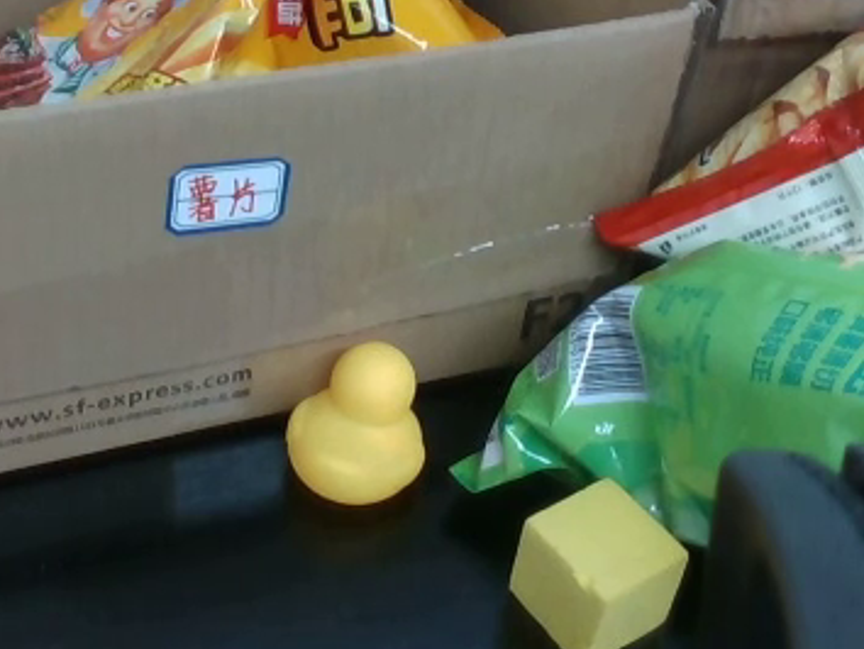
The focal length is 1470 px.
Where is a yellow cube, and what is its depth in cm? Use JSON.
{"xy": [596, 567], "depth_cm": 45.3}
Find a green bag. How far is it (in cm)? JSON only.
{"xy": [733, 347], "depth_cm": 45.0}
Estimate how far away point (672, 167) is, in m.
0.565
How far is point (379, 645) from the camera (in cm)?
46.0
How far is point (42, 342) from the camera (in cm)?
47.1
